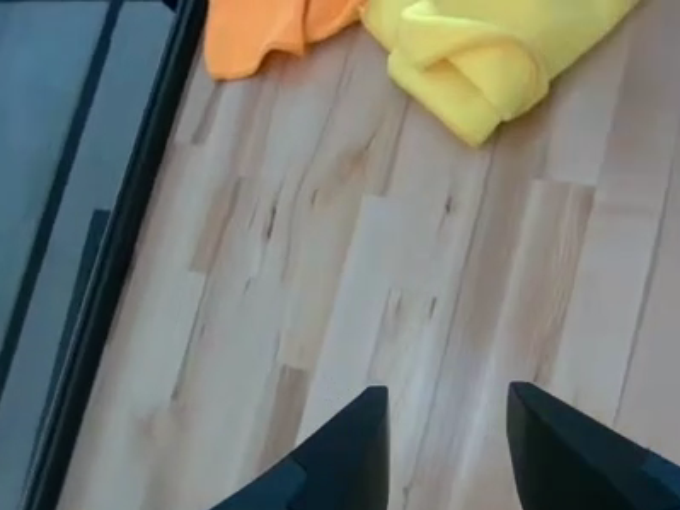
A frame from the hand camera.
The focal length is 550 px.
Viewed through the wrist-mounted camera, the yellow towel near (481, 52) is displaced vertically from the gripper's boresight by 10 centimeters up.
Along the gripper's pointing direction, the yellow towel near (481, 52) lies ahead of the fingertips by 34 centimeters.
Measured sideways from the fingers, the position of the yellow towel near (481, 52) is 5 centimeters right.
